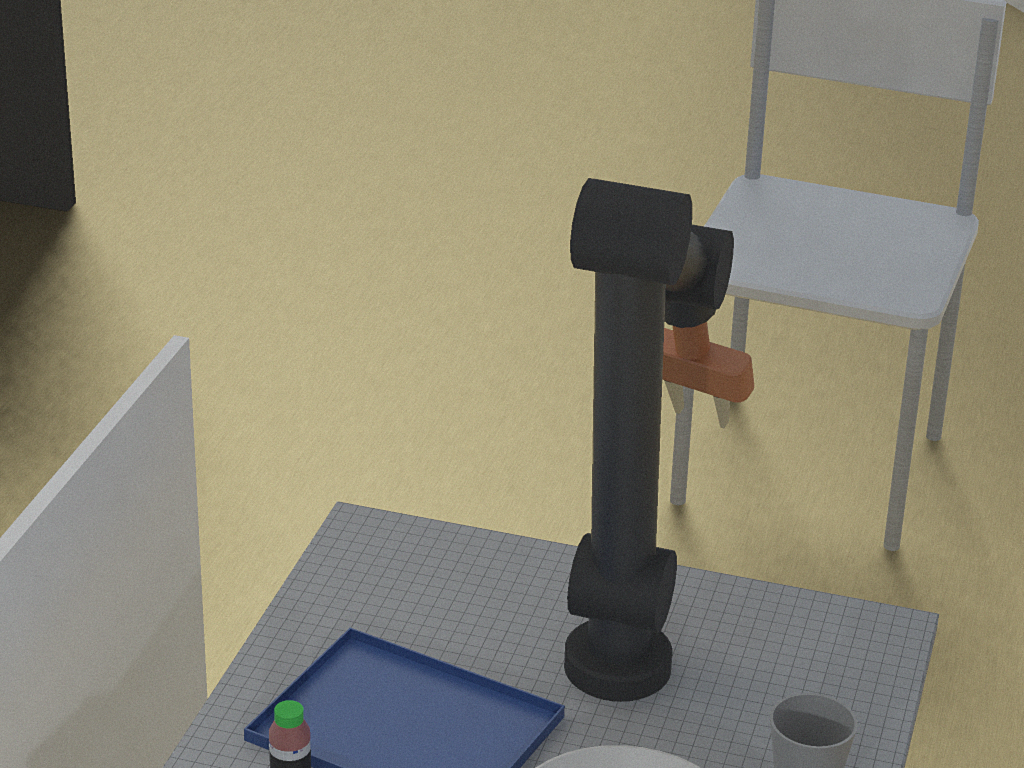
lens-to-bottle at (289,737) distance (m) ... 2.46
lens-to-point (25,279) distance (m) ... 4.81
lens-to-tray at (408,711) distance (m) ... 2.61
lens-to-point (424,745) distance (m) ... 2.56
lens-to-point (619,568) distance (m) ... 2.57
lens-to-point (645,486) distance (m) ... 2.51
